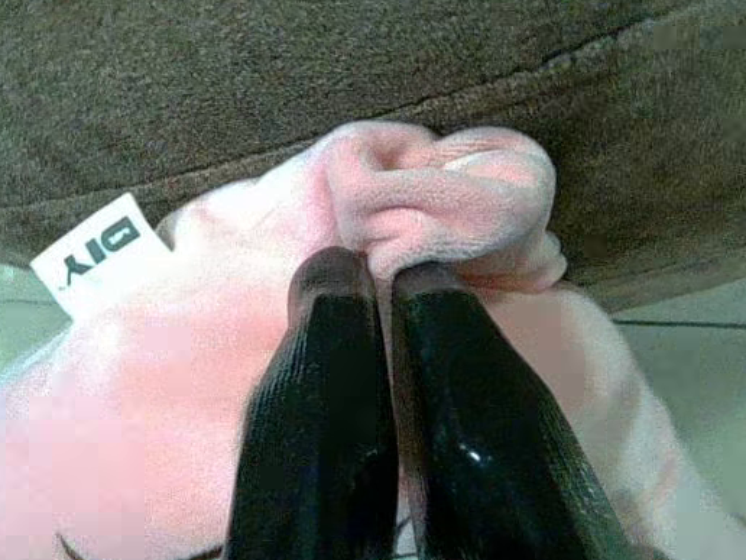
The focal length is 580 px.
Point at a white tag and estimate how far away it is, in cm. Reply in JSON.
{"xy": [113, 252], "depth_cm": 12.4}
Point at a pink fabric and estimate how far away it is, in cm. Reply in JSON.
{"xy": [103, 443], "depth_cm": 11.2}
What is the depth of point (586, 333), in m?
0.118
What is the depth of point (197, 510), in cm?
10.2
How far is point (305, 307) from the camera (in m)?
0.080
